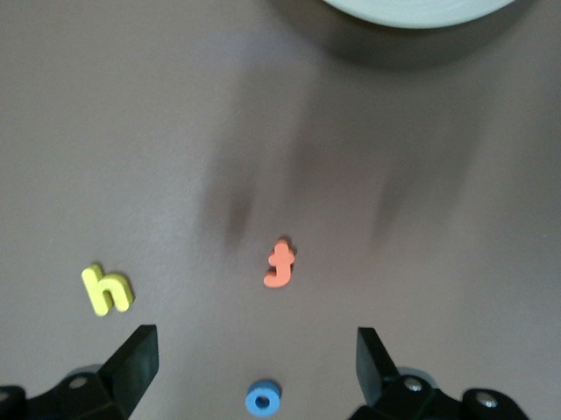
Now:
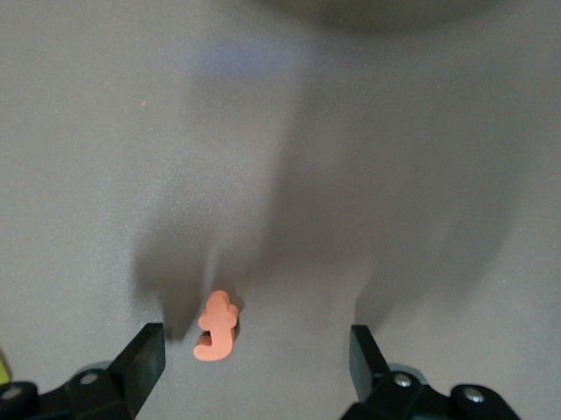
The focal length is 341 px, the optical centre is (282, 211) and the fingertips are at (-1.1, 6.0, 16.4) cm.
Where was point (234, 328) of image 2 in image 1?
[292, 265]
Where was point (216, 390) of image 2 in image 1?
[279, 308]
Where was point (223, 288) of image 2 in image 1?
[284, 238]
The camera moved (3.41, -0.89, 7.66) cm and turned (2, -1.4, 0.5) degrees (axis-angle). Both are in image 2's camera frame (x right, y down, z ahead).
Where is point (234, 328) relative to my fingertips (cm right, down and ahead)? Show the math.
Match in image 1: (292, 265)
Lens distortion: small
With the camera's turn undone = (292, 265) rotated by (-2, 1.4, -0.5) degrees = (301, 277)
Parallax in x = 301 - 234 = 67 px
Pixels from centre = 301 - 282 = 19 px
Depth = (focal length * move right - pixels from centre * move ahead) / parallax = (341 * 3.41 - 19 * 7.66) / 67 = (1162.81 - 145.54) / 67 = 1017.27 / 67 = 15.2 cm
Right of the camera = (x - centre x) * depth / focal length = (234 - 282) * 15.2 / 341 = -2.1 cm
Down from the camera = (y - centre y) * depth / focal length = (328 - 211) * 15.2 / 341 = 5.2 cm
From the fingertips = (right, down, depth) - fingertips = (-2.1, 5.2, 15.2) - (-1.1, 6.0, 16.4) = (-1.0, -0.8, -1.2) cm
Would the fingertips close on that exact spot? yes
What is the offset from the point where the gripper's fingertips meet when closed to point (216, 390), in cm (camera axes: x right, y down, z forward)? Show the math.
Match in image 1: (279, 308)
Lens distortion: small
With the camera's turn undone = (279, 308) rotated by (-2, 1.4, -0.5) degrees = (288, 321)
Parallax in x = 288 - 216 = 72 px
Pixels from centre = 288 - 282 = 6 px
Depth = (focal length * move right - pixels from centre * move ahead) / parallax = (341 * 3.41 - 6 * 7.66) / 72 = (1162.81 - 45.96) / 72 = 1116.85 / 72 = 15.5 cm
Right of the camera = (x - centre x) * depth / focal length = (216 - 282) * 15.5 / 341 = -3.0 cm
Down from the camera = (y - centre y) * depth / focal length = (390 - 211) * 15.5 / 341 = 8.1 cm
From the fingertips = (right, down, depth) - fingertips = (-3.0, 8.1, 15.5) - (-1.1, 6.0, 16.4) = (-1.9, 2.1, -0.9) cm
Would the fingertips close on that exact spot? no
